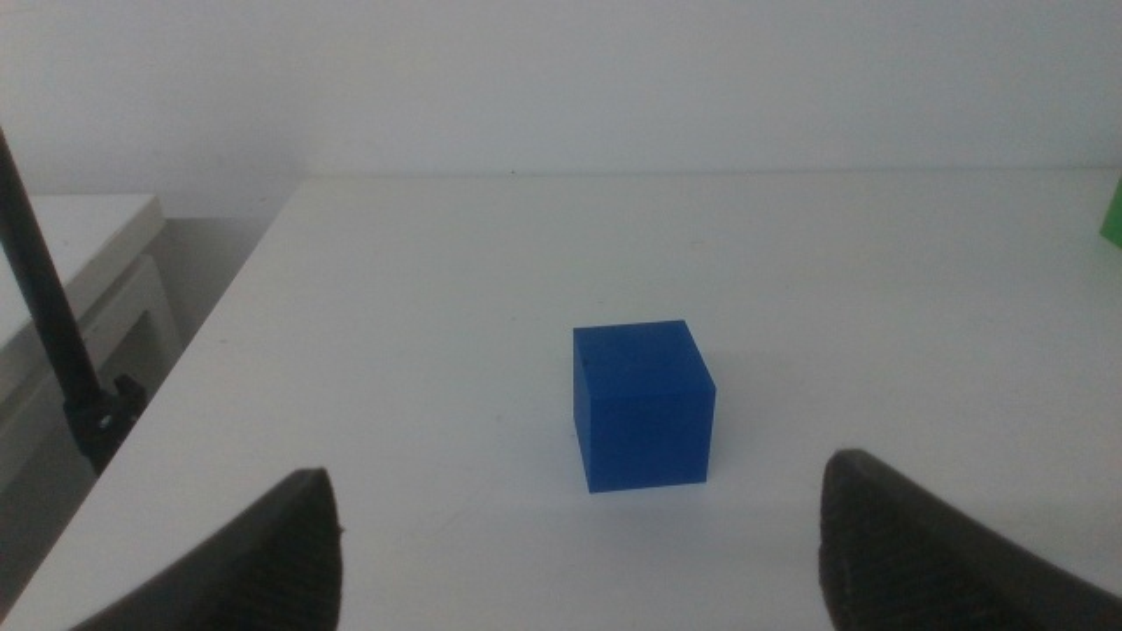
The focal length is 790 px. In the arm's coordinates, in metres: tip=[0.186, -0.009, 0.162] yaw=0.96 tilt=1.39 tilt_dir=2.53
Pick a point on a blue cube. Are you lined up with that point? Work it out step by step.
Blue cube: pixel (640, 404)
Where the gripper would land, going straight down: below the image
Error right in the image: about 0.028 m
Error up in the image: about 0.160 m
Image right, in the arm's axes = (cos(yaw), sin(yaw)) = (cos(0.96), sin(0.96)) = (0.574, 0.819)
Image up, in the arm's axes = (-sin(yaw), cos(yaw)) = (-0.819, 0.574)
Move = error right * image right + error up * image up = 0.028 * (0.574, 0.819) + 0.160 * (-0.819, 0.574) = (-0.115, 0.115) m
New position = tip + move = (0.186, -0.009) + (-0.115, 0.115) = (0.071, 0.106) m
Length of the move = sqrt((-0.115)^2 + 0.115^2) = 0.163 m
Lined up (within 0.02 m)? 0.163 >= 0.02, so no
